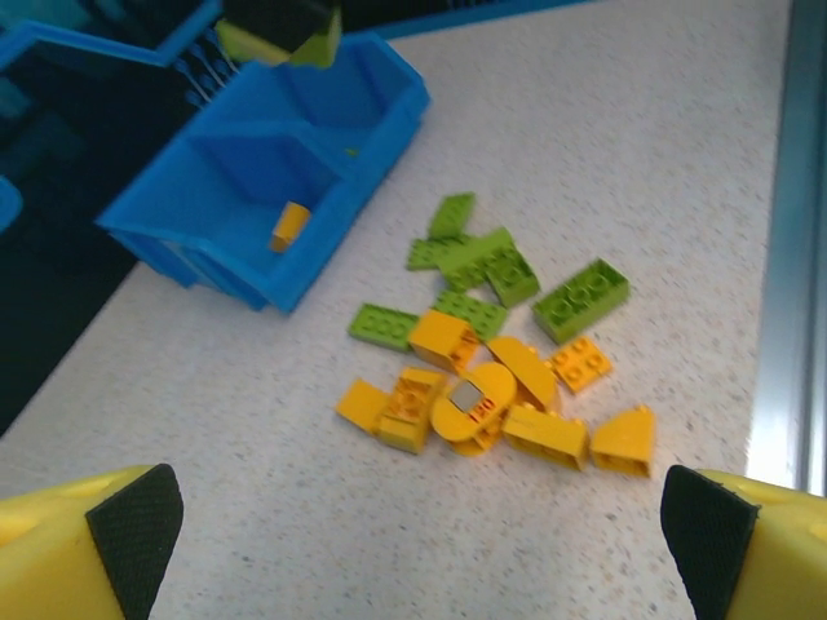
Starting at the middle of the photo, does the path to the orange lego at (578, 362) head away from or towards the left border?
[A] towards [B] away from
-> [B]
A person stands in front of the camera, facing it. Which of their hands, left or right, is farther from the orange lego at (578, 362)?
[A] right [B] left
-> [A]
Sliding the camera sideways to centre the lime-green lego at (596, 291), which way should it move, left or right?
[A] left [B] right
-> [B]
